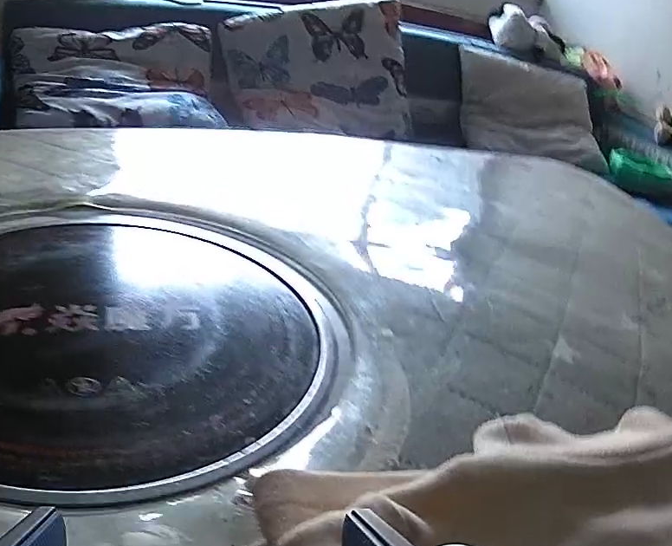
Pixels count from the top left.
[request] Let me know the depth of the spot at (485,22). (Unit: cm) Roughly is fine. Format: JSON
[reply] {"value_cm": 286}
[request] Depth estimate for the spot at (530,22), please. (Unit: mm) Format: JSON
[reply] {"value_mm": 2444}
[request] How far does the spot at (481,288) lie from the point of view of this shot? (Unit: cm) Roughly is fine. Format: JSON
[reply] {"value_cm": 39}
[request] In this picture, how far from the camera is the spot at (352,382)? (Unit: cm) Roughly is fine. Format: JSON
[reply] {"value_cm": 28}
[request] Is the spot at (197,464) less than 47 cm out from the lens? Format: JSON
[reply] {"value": true}
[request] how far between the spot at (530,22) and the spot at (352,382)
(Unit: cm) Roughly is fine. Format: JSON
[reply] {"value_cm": 256}
